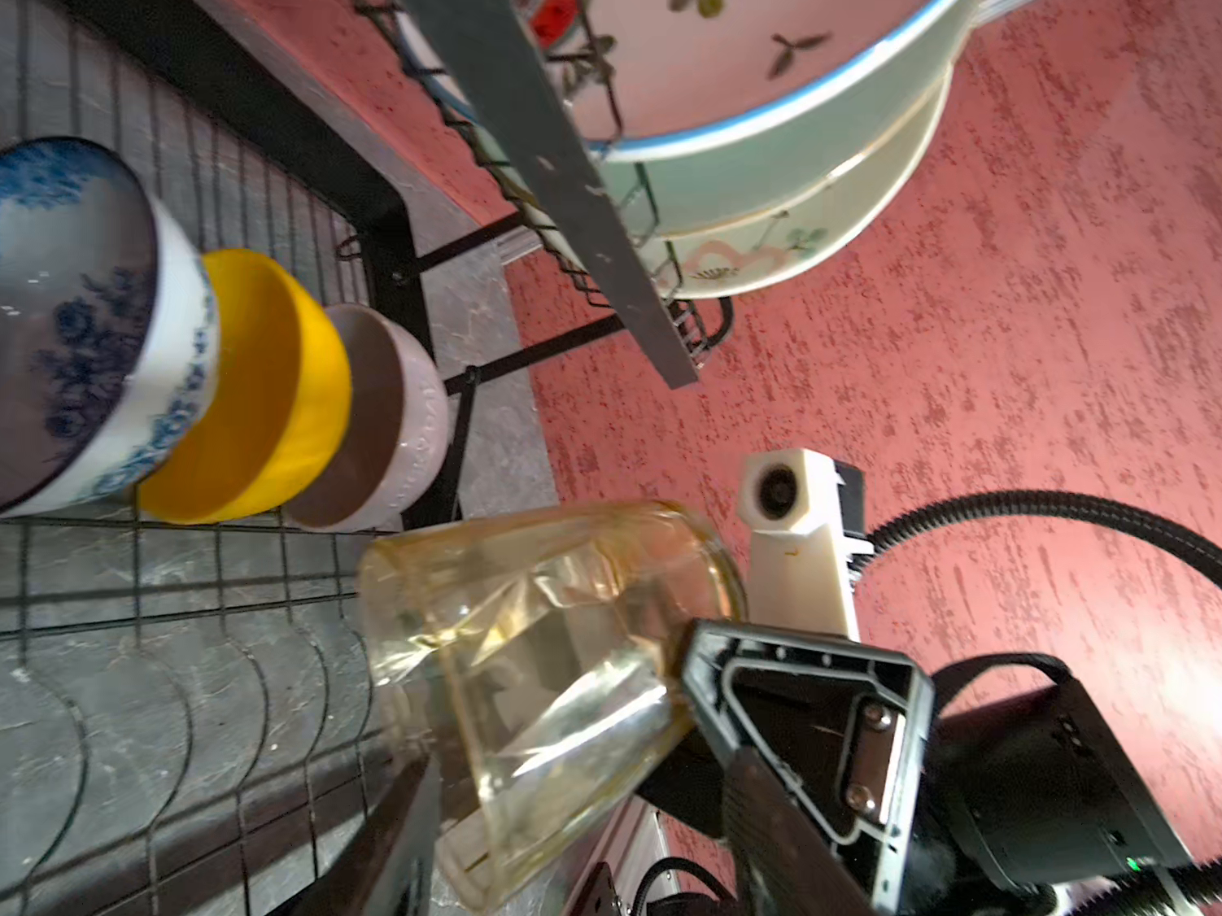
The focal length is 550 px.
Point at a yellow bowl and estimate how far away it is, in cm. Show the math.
Pixel: (264, 388)
Edges: (224, 520), (293, 277)
Size in pixels = √((293 − 224)² + (520 − 277)²) = 253 px
Physical size ≈ 9.5 cm
Distance = focal length × physical size ÷ size in pixels = 550 × 9.5 ÷ 253 = 20.7 cm
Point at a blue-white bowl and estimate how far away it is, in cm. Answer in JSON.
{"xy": [37, 323], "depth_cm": 20.9}
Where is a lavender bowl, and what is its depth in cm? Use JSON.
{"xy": [399, 425], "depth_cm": 26.2}
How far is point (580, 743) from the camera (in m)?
0.122
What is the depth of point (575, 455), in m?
0.814
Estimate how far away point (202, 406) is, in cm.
18.6
